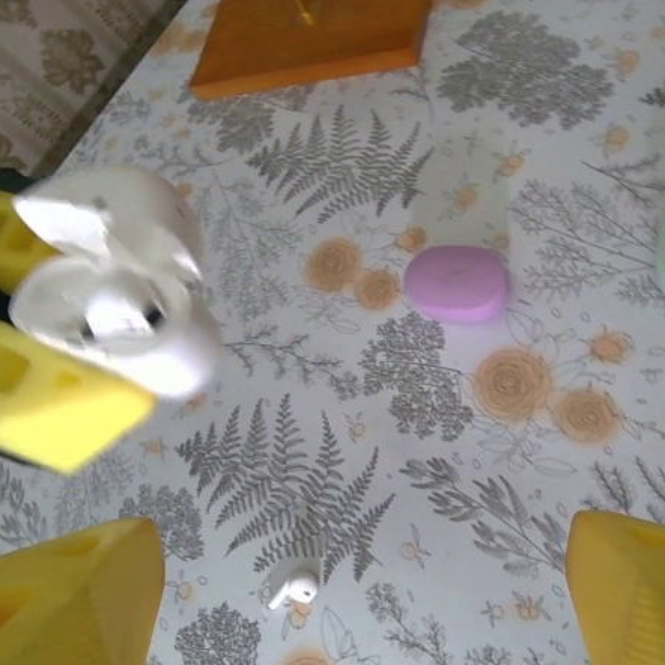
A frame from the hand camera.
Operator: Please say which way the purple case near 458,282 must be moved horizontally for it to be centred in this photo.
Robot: left
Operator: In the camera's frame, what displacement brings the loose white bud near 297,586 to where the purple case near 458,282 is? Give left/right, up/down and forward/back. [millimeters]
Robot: 89 to the right; 166 up; 9 forward
